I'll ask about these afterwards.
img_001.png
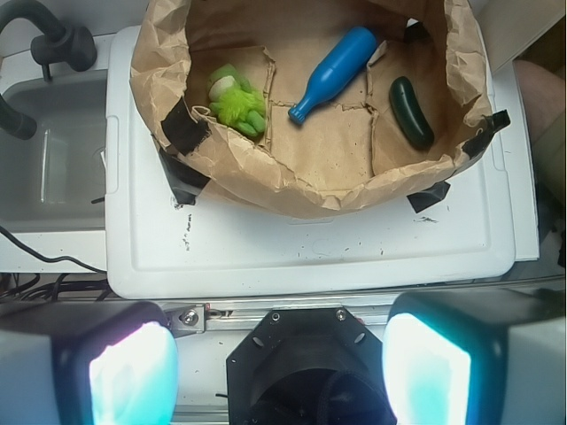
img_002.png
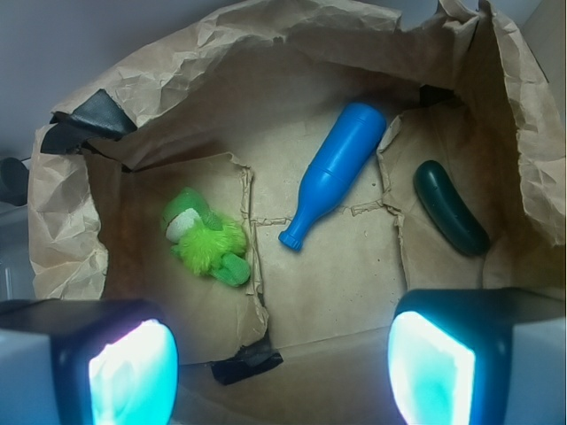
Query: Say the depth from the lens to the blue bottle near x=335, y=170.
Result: approx. 19.5 cm
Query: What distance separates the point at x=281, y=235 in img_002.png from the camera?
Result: approx. 20.3 cm
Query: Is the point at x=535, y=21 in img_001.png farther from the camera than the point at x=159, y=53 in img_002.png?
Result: yes
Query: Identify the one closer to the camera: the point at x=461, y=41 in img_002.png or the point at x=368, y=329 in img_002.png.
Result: the point at x=461, y=41 in img_002.png
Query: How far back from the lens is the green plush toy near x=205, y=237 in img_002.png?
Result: approx. 18.8 cm
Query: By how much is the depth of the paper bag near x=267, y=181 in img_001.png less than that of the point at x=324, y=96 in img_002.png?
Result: 4.9 cm
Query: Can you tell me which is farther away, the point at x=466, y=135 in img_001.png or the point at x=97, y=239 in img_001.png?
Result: the point at x=97, y=239 in img_001.png
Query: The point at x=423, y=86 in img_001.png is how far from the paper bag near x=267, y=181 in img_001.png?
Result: approx. 22.4 cm
